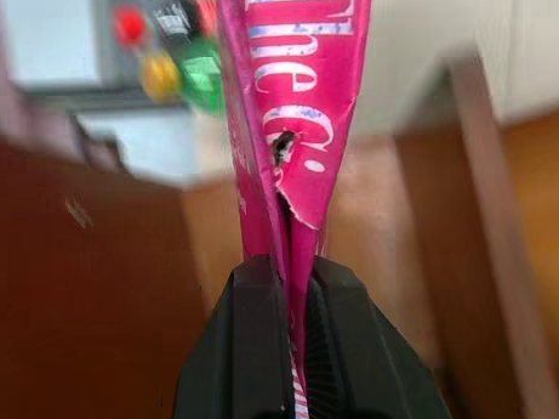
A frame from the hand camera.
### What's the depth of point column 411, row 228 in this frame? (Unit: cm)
approximately 23.6 cm

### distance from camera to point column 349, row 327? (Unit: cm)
approximately 7.1 cm

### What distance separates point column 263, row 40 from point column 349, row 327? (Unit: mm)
approximately 56 mm

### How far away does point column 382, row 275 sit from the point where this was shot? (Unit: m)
approximately 0.247 m

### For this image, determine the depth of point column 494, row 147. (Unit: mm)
approximately 134 mm

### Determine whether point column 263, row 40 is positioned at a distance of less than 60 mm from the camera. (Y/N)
N

